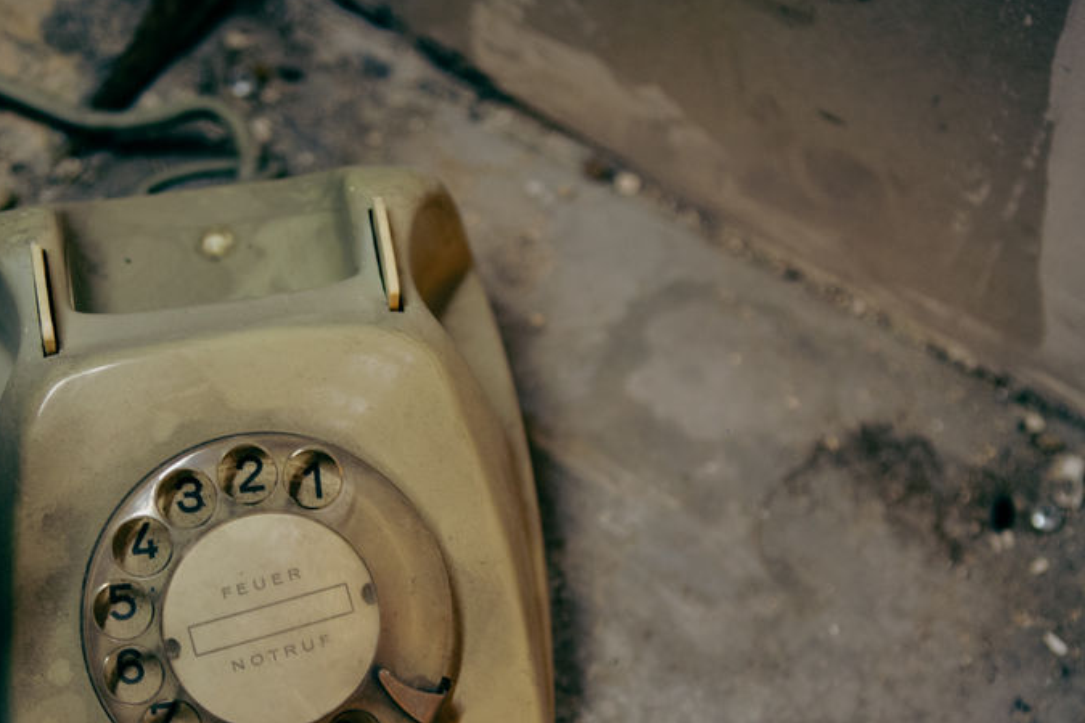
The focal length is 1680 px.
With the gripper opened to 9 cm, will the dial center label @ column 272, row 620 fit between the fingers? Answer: yes
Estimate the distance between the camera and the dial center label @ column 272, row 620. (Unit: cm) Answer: 37.9
